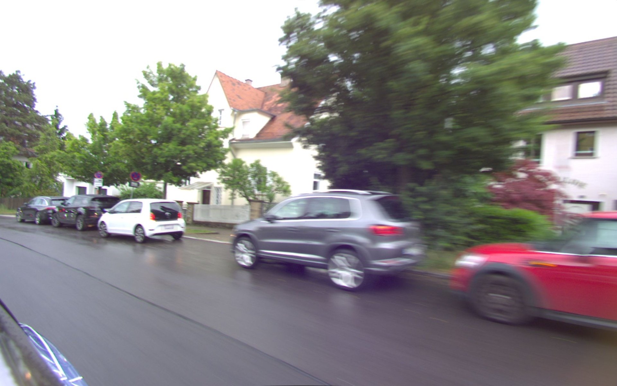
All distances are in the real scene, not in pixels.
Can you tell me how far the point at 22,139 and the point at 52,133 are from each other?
6.76 m

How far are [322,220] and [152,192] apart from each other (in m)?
23.7

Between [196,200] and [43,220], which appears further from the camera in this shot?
[196,200]

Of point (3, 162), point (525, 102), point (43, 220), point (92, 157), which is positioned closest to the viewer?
point (525, 102)

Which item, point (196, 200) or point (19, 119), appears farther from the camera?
point (19, 119)

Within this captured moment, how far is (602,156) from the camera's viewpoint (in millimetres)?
13823

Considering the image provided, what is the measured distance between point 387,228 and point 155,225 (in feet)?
28.5

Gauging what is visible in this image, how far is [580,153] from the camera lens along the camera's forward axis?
14404 mm

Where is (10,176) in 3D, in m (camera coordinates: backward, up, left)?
(-26.41, 1.25, 24.17)

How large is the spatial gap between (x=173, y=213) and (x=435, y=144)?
9030 mm

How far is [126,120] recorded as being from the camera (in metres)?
14.1

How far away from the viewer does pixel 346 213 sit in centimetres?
545

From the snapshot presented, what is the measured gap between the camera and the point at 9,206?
101ft

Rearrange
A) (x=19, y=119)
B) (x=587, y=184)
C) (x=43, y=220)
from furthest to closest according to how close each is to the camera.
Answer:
(x=19, y=119) > (x=43, y=220) > (x=587, y=184)

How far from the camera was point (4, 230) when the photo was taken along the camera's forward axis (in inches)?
590

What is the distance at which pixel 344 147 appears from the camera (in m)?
8.22

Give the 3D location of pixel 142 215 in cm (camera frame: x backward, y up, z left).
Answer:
(-1086, -76, 546)

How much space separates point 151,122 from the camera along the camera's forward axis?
1444 cm

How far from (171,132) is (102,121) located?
26.5 ft

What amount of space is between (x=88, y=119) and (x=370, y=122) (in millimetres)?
20095

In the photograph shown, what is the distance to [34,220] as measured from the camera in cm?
1725

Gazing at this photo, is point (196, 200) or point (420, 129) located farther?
point (196, 200)

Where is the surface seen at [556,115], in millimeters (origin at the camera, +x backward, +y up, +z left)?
(-6693, 1545, -5280)
